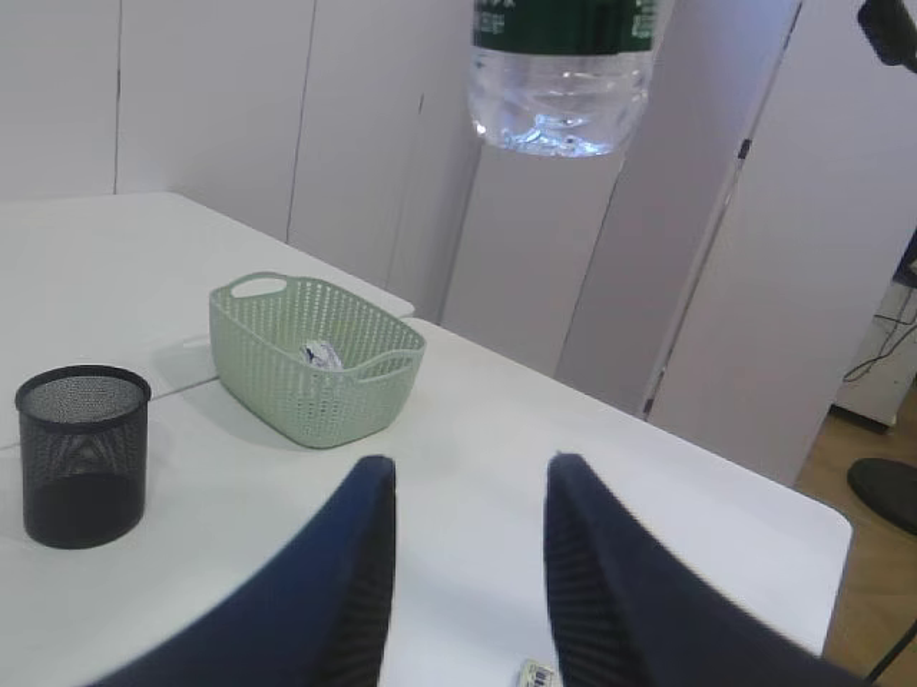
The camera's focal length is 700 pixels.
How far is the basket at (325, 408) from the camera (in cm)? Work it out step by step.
True size ≈ 21.1 cm
Edge pixels: (210, 304), (400, 410)
Size in pixels = √((400 − 210)² + (410 − 304)²) = 218 px
Distance from the camera = focal length × true size / size in pixels = 700 × 21.1 / 218 = 67.8 cm
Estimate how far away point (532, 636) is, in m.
0.51
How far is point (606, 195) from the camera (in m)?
1.93
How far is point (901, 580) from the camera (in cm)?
177.7
